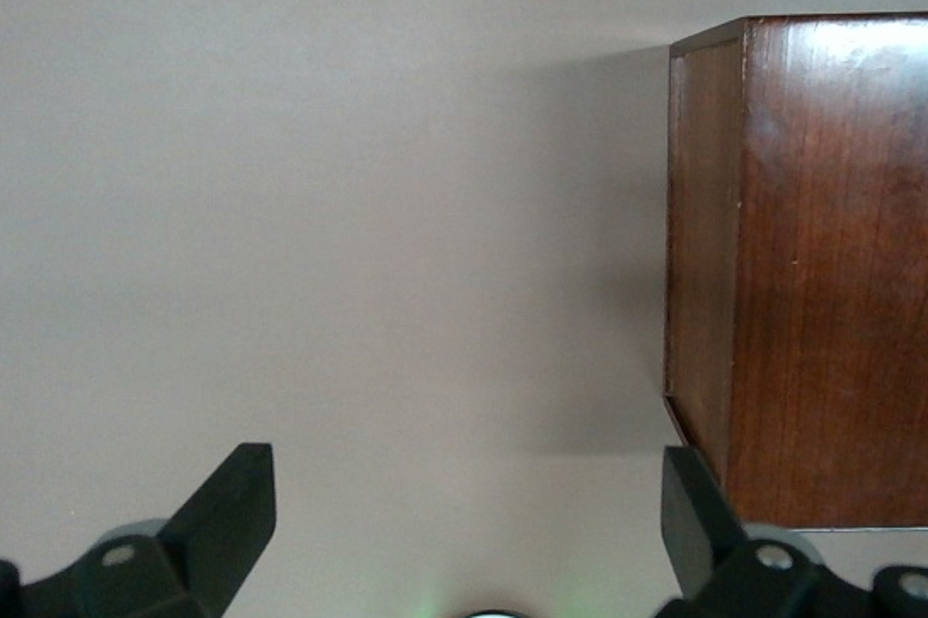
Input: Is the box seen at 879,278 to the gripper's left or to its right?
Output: Right
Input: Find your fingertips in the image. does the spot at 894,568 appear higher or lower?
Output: Lower
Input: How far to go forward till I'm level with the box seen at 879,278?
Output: Approximately 10.1 inches
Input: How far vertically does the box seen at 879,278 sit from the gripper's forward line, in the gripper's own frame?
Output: Up: 0.4 inches
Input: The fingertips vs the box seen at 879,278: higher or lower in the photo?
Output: Lower
